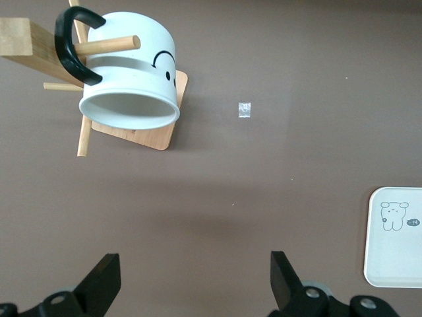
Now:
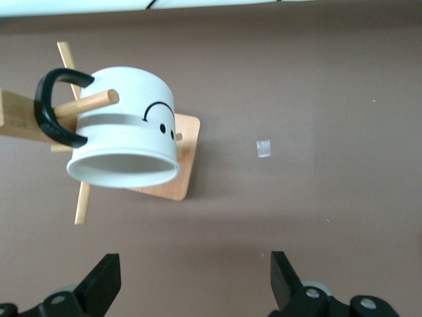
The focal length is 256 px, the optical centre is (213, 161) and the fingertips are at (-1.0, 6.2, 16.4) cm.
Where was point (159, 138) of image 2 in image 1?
[165, 84]
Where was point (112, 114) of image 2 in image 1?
[125, 57]
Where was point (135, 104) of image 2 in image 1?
[145, 50]
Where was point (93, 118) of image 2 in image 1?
[107, 59]
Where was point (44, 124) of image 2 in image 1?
[65, 59]
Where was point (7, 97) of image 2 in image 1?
[33, 28]
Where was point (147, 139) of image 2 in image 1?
[156, 83]
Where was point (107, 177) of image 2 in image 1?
[110, 117]
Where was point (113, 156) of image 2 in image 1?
[124, 96]
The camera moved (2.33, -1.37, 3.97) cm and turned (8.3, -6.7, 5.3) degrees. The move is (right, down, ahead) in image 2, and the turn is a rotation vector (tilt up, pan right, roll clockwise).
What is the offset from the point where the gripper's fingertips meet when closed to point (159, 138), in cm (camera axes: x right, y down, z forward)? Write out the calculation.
Same point in image 1: (165, 84)
Lens distortion: small
With the camera's turn undone = (165, 84) rotated by (-8.3, 6.7, -5.3) degrees = (192, 127)
Shift in x = 192 − 159 = 33 px
Pixels from centre = 192 − 213 = -21 px
Depth = (focal length × move right − pixels from centre × move ahead) ÷ shift = (256 × 2.33 − (-21) × 3.97) ÷ 33 = (596.48 − (-83.37)) ÷ 33 = 679.85 ÷ 33 = 20.6 cm
Right of the camera = (x − centre x) × depth ÷ focal length = (159 − 213) × 20.6 ÷ 256 = -4.3 cm
Down from the camera = (y − centre y) × depth ÷ focal length = (138 − 161) × 20.6 ÷ 256 = -1.9 cm
From the fingertips = (right, down, depth) − fingertips = (-4.3, -1.9, 20.6) − (-1.0, 6.2, 16.4) = (-3.3, -8.1, 4.2) cm
Would closing now pinch that exact spot? no
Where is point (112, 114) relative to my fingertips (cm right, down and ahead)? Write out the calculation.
Same point in image 1: (125, 57)
Lens distortion: small
With the camera's turn undone = (125, 57) rotated by (-8.3, 6.7, -5.3) degrees = (154, 107)
Shift in x = 154 − 112 = 42 px
Pixels from centre = 154 − 213 = -59 px
Depth = (focal length × move right − pixels from centre × move ahead) ÷ shift = (256 × 2.33 − (-59) × 3.97) ÷ 42 = (596.48 − (-234.23)) ÷ 42 = 830.71 ÷ 42 = 19.8 cm
Right of the camera = (x − centre x) × depth ÷ focal length = (112 − 213) × 19.8 ÷ 256 = -7.8 cm
Down from the camera = (y − centre y) × depth ÷ focal length = (114 − 161) × 19.8 ÷ 256 = -3.6 cm
From the fingertips = (right, down, depth) − fingertips = (-7.8, -3.6, 19.8) − (-1.0, 6.2, 16.4) = (-6.8, -9.8, 3.4) cm
Would closing now pinch that exact spot? no
